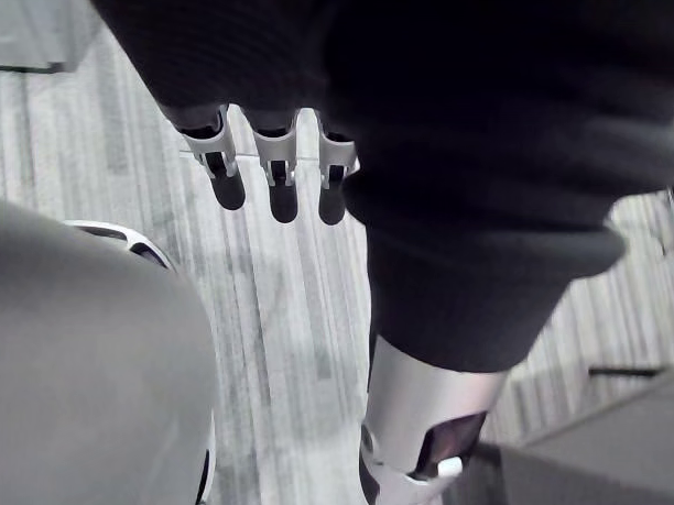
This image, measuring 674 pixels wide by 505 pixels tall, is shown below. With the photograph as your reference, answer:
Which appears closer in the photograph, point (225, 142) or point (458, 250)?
point (458, 250)

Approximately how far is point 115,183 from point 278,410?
20.16 inches

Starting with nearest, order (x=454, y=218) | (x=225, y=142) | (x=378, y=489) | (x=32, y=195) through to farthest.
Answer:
(x=454, y=218) → (x=378, y=489) → (x=225, y=142) → (x=32, y=195)

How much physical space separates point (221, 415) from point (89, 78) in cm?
65.3

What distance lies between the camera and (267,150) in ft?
0.482

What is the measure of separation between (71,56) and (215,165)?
0.701 meters

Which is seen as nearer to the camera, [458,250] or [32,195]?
[458,250]

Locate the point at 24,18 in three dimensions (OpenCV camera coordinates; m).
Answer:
(-0.468, -0.351, 0.512)

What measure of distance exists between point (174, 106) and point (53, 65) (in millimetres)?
740

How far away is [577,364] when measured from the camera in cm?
103.9

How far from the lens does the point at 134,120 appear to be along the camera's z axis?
0.642m

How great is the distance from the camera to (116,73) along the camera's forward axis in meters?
0.645

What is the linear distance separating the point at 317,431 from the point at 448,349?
2.240ft

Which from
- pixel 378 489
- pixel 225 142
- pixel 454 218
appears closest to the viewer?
pixel 454 218

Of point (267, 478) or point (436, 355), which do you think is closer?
point (436, 355)

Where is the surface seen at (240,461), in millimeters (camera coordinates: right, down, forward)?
(-173, 376, 592)

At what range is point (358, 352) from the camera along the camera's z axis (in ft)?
2.413

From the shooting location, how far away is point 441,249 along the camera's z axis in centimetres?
6.0

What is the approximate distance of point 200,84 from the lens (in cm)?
8.2

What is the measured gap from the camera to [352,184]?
0.071 meters

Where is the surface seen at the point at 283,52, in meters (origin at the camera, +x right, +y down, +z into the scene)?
(-0.010, -0.036, 0.062)

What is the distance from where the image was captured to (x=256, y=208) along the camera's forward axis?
2.317 feet

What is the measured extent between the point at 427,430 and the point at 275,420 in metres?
0.627
